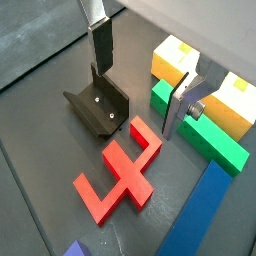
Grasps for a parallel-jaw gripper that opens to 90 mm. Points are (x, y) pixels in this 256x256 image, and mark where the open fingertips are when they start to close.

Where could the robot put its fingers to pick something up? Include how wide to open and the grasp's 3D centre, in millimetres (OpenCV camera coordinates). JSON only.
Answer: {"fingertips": [[110, 182], [130, 156]], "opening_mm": 55, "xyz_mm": [-8, 58, 294]}

